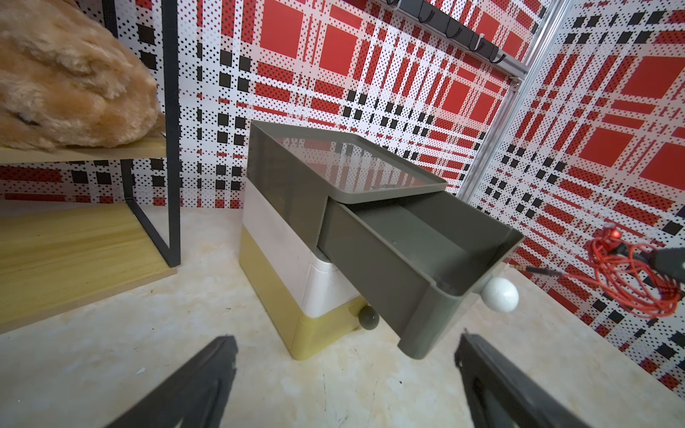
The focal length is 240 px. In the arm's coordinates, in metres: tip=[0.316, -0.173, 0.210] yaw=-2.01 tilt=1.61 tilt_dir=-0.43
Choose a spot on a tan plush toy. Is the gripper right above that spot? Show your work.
Tan plush toy: at (73, 85)
Going straight down, the gripper lands: below the picture
Gap right in the picture ≈ -0.213 m
Gap up in the picture ≈ 0.130 m
Picture right, in the arm's axes = (cos(yaw), sin(yaw)) = (cos(-2.01), sin(-2.01)) = (-0.425, -0.905)
Picture up, in the arm's axes = (-sin(yaw), cos(yaw)) = (0.905, -0.425)
Move = gap right × picture right + gap up × picture up = -0.213 × (-0.425, -0.905) + 0.130 × (0.905, -0.425) = (0.208, 0.138) m
Target = tip + move = (0.316, -0.173) + (0.208, 0.138) = (0.524, -0.035) m
Distance to move = √(0.208² + 0.138²) = 0.250 m
Lined up (within 0.02 m)? 0.250 ≥ 0.02, so no
